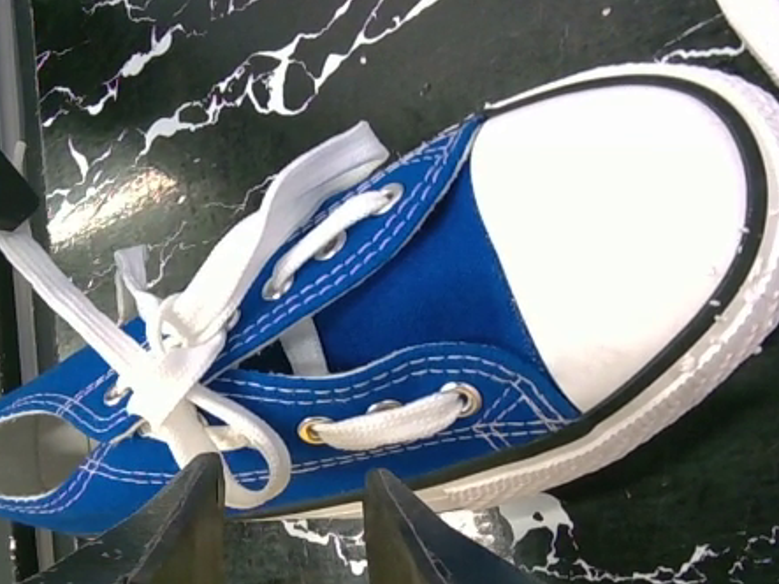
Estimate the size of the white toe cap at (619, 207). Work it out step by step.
True span ≈ 5.4 cm
Edges: (573, 93), (672, 338)
Span in the image = √((672 - 573)² + (338 - 93)²) = 264 px
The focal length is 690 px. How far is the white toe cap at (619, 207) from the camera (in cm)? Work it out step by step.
Distance from the camera = focal length × true span / span in the image = 690 × 5.4 / 264 = 14.1 cm
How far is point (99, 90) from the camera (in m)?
0.288
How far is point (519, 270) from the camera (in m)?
0.141
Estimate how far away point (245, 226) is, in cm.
16.1
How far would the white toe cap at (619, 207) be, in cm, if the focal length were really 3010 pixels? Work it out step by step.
Distance from the camera = focal length × true span / span in the image = 3010 × 5.4 / 264 = 61.6 cm
